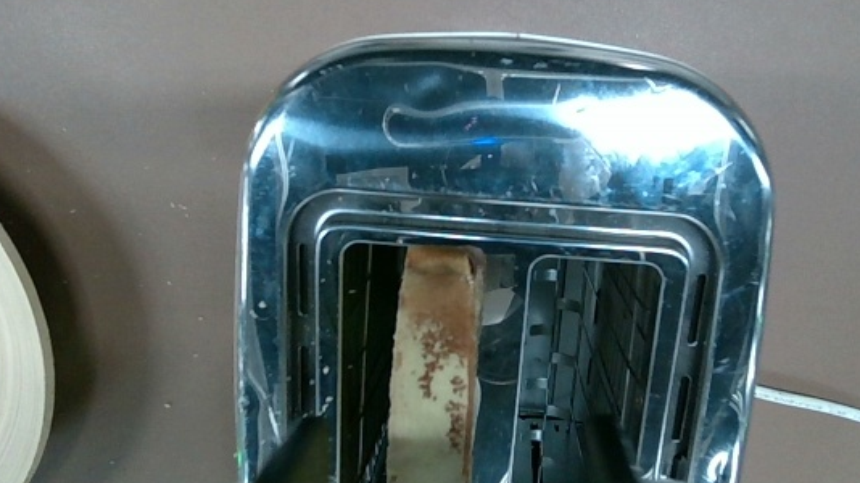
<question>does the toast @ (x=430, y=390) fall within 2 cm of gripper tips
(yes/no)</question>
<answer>No</answer>
